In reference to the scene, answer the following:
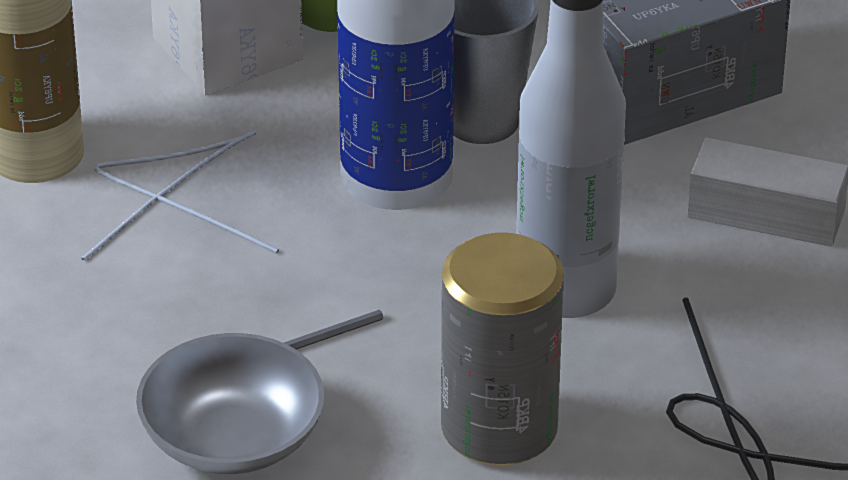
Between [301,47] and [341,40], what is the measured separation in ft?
0.538

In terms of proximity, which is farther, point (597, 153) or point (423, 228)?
point (423, 228)

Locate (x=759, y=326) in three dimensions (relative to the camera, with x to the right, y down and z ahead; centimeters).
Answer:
(19.6, 5.1, 196.9)

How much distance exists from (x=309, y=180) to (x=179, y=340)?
0.162 m

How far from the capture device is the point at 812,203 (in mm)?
2004

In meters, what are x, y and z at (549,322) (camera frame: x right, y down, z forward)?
(0.068, 0.045, 1.821)

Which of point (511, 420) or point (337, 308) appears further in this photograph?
point (337, 308)

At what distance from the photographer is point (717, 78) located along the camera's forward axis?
2.097 m

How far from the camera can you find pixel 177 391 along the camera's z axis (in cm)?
190.9

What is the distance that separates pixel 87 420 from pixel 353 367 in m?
0.156

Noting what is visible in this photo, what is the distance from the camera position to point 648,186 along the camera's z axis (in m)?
2.065

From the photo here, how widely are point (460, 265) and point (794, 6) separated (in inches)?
18.47

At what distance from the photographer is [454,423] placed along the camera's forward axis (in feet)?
6.142

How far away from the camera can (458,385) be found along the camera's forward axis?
1850 mm

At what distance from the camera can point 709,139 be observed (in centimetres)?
204.1

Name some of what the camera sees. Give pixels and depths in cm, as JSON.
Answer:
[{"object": "can", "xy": [501, 348], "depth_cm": 181.8}, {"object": "cup", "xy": [491, 66], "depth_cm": 204.6}]

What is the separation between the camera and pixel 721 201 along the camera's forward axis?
202.5 centimetres

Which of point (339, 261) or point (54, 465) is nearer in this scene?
point (54, 465)
